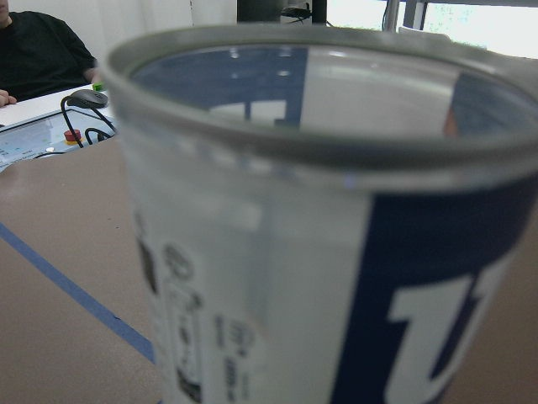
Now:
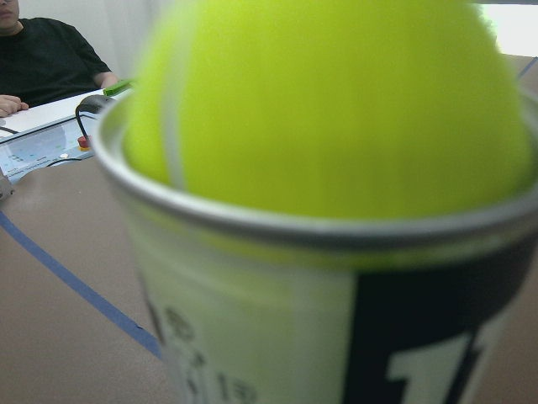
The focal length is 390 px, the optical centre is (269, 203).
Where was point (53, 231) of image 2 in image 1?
[33, 223]
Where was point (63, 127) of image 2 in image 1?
[50, 122]
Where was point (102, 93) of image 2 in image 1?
[91, 87]
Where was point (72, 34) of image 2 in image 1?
[62, 28]
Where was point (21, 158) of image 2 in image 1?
[6, 152]
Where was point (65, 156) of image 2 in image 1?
[51, 149]
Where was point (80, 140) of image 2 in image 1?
[66, 134]
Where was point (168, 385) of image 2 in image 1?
[143, 373]
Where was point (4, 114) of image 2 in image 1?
out of view
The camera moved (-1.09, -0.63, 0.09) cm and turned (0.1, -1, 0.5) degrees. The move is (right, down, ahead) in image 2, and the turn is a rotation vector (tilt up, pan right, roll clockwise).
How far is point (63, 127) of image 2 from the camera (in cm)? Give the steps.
Match in image 1: (50, 122)
Lens distortion: small
With the camera's turn undone = (50, 122) rotated by (-0.1, 1, -0.5) degrees = (58, 125)
Parallax in x = 58 - 63 = -5 px, too small to triangulate
Depth by eye ≈ 87.9 cm
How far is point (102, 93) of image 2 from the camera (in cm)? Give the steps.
Match in image 1: (91, 87)
Lens distortion: small
With the camera's turn undone = (91, 87) rotated by (-0.1, 1, -0.5) degrees = (98, 90)
Parallax in x = 98 - 102 = -4 px, too small to triangulate
Depth by eye ≈ 121.8 cm
